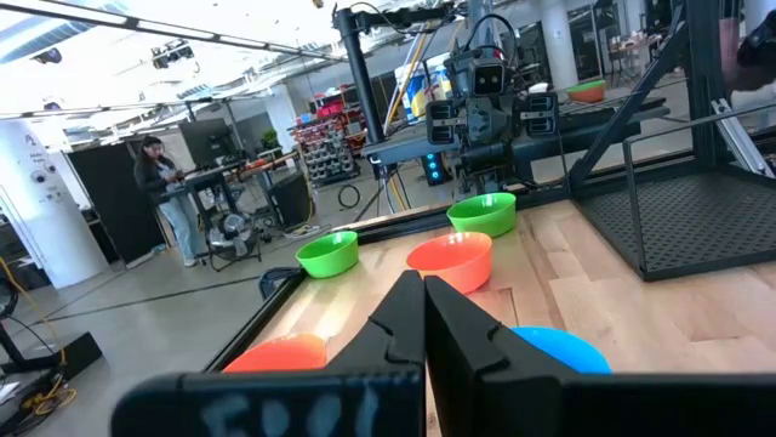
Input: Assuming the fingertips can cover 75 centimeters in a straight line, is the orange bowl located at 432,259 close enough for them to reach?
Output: yes
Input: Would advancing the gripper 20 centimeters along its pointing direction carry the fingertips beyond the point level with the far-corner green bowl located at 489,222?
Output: no
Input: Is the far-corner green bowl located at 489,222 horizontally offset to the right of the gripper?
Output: yes
